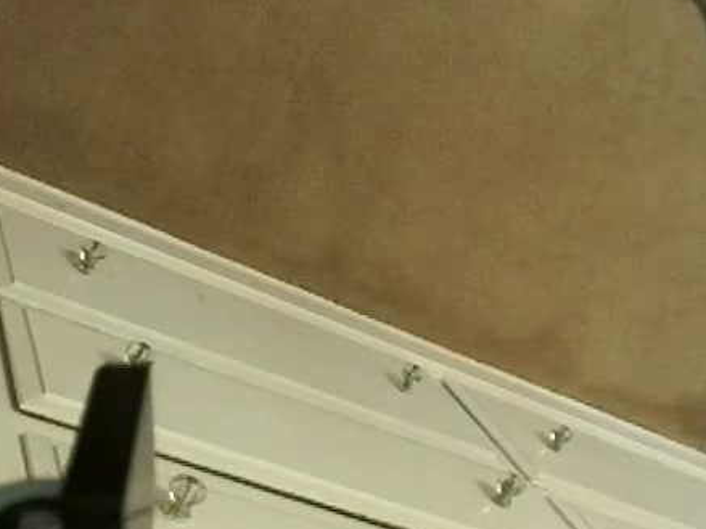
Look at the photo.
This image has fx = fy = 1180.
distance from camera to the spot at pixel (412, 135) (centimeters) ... 151.8
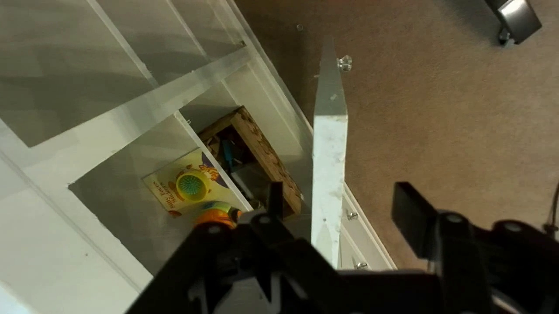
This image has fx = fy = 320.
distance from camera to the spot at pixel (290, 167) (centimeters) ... 115.5
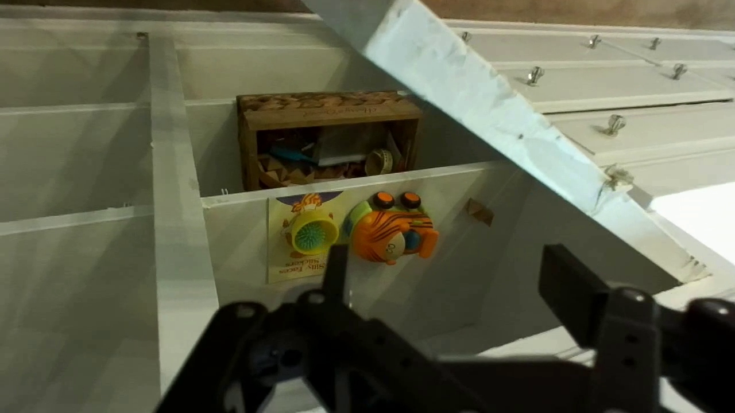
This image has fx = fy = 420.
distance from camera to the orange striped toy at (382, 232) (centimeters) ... 53.0
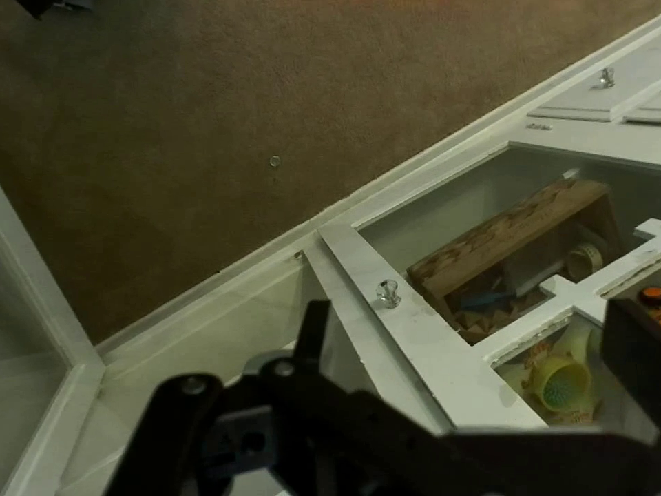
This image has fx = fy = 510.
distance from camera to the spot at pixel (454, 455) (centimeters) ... 7.7
